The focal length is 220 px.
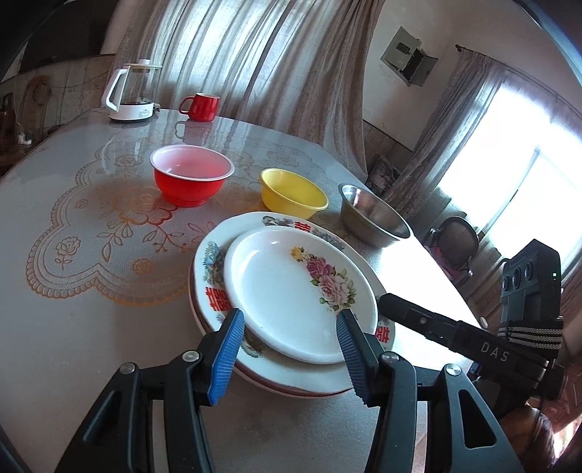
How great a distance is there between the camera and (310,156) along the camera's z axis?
2.262 ft

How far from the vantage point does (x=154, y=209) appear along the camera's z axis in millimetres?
237

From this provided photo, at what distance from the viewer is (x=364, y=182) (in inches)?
82.42

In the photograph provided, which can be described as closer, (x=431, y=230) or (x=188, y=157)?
(x=188, y=157)

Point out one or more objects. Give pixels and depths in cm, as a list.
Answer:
- bigger plate (213,271): 16.9 cm

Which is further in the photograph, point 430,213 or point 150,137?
point 430,213

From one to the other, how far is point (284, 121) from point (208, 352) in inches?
74.67

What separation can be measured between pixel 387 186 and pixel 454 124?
1152mm

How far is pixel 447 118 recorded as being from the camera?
5.206 feet

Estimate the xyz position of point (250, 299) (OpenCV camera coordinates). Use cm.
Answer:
(-3.1, 3.6, 17.4)

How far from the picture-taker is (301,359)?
139 mm

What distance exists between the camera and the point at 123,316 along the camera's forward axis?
0.139m

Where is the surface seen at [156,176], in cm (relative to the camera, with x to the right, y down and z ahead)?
(-15.9, -9.3, 22.2)

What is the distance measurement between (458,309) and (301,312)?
1.445 ft

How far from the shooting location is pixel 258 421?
12.9 cm

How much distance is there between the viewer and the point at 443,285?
441mm

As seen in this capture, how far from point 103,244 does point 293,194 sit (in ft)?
1.006

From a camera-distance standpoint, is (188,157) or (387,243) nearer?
(188,157)
